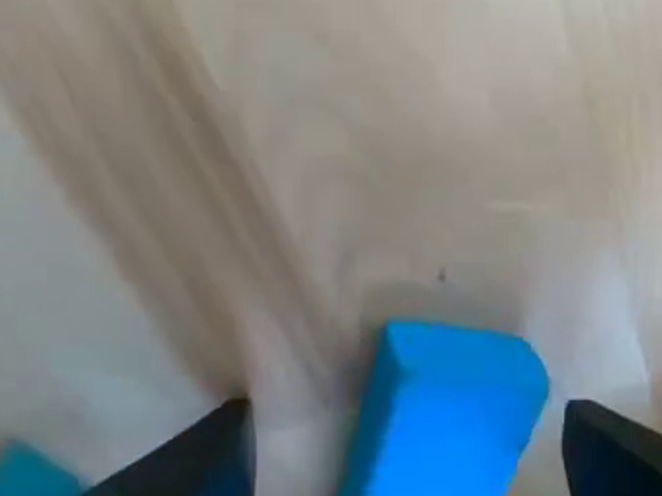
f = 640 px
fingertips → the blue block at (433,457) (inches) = 0.4
